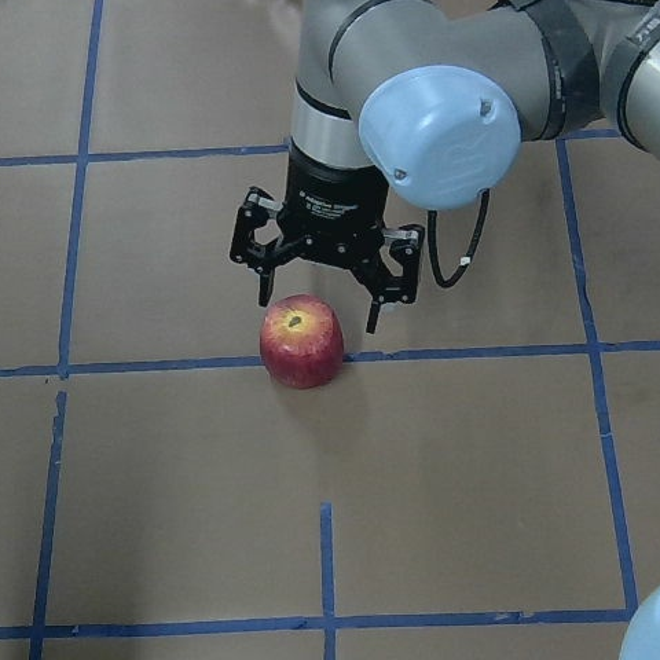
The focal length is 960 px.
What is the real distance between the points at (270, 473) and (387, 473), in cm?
10.2
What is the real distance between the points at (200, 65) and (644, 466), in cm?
61.5
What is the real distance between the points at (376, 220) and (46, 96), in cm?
50.2
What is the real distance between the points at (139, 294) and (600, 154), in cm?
47.6
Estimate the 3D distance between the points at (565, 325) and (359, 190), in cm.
31.2
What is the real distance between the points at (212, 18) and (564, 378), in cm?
55.6
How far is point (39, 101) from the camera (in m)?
1.032
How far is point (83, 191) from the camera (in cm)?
98.3
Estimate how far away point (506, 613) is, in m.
0.780
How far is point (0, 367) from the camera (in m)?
0.902
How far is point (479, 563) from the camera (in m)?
0.800
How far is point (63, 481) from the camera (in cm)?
85.0
